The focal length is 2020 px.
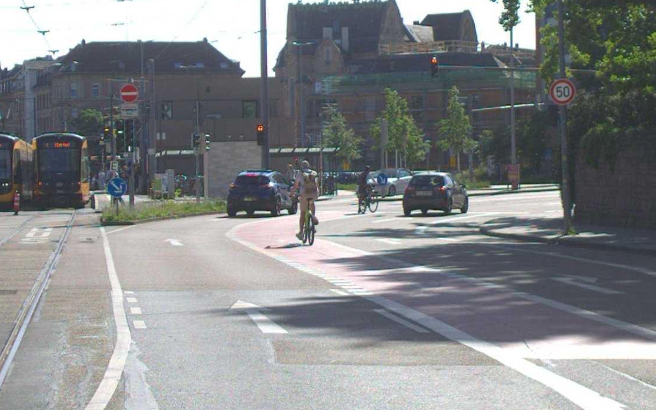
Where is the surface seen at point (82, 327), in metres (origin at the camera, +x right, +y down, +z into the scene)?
(-2.39, 1.18, 19.53)

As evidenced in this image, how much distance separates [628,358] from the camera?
16788mm

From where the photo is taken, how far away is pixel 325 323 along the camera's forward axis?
19956 millimetres

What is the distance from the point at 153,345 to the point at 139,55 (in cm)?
4826

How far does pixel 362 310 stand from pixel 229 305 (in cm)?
169

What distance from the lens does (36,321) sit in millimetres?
20815

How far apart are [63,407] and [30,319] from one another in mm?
7958

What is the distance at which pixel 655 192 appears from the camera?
4960 centimetres

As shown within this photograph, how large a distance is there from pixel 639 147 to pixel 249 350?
114 feet

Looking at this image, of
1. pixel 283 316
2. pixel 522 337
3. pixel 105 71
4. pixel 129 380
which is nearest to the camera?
pixel 129 380

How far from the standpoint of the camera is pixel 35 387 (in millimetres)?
14155

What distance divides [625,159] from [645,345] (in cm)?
3458

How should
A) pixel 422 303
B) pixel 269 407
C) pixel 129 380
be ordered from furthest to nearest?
pixel 422 303 → pixel 129 380 → pixel 269 407

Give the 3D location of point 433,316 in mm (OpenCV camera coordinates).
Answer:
(1096, 1151, 21002)

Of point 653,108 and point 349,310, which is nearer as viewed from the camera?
point 349,310

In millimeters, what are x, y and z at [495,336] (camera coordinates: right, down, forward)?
(1552, 1216, 18759)

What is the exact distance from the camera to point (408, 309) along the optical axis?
72.1 feet

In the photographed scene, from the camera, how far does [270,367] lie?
15.6 metres

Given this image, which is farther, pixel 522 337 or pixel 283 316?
pixel 283 316

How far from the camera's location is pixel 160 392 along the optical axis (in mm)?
13869

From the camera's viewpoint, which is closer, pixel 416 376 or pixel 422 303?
pixel 416 376

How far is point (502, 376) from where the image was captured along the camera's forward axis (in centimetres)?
1508

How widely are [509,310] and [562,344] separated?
12.3ft
